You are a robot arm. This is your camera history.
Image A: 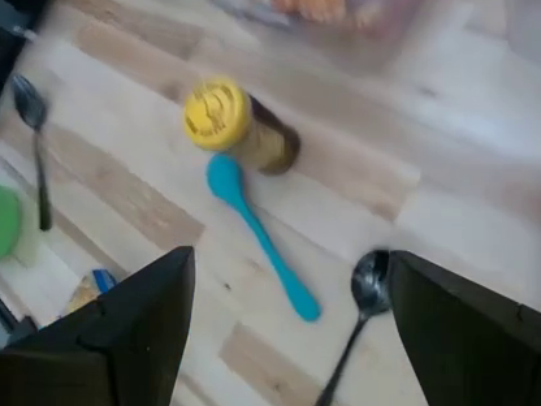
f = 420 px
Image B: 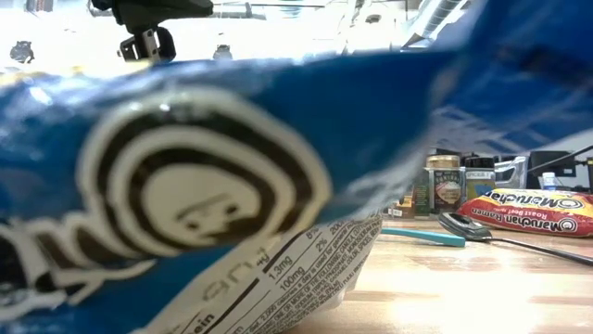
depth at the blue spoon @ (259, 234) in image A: 36.6 cm
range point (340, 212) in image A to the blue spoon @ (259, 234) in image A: 7.1 cm
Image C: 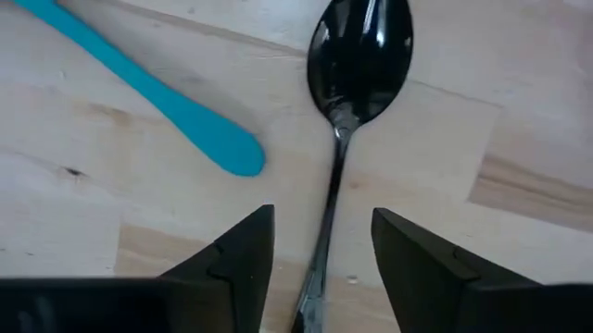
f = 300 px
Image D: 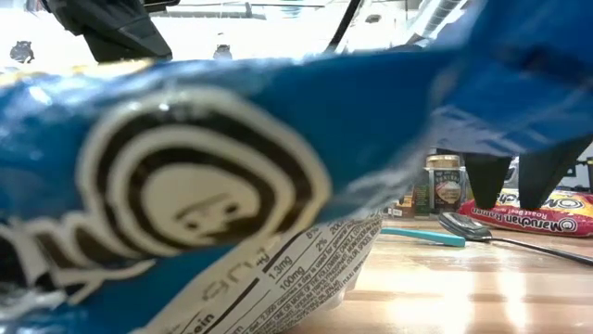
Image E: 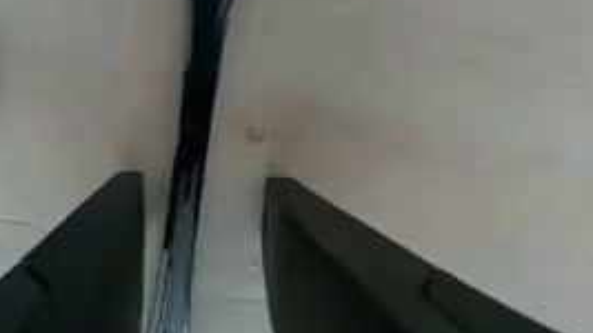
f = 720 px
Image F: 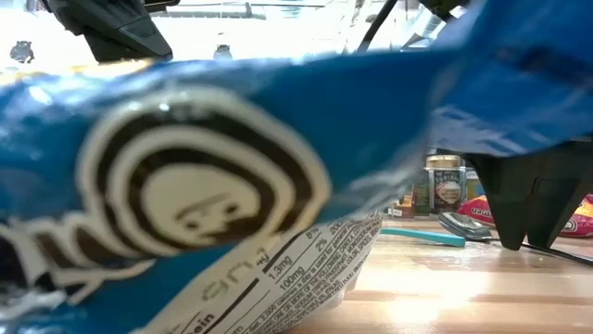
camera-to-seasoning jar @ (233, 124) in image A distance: 27.4 cm
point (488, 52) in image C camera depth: 12.3 cm
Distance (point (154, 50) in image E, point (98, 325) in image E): 4.7 cm
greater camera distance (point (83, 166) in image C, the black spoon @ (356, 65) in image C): point (83, 166) in image C
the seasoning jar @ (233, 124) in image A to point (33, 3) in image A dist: 46.2 cm
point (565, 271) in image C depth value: 14.2 cm
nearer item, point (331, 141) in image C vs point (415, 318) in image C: point (415, 318) in image C
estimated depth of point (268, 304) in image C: 14.9 cm
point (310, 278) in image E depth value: 8.5 cm
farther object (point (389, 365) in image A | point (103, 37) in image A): point (103, 37) in image A
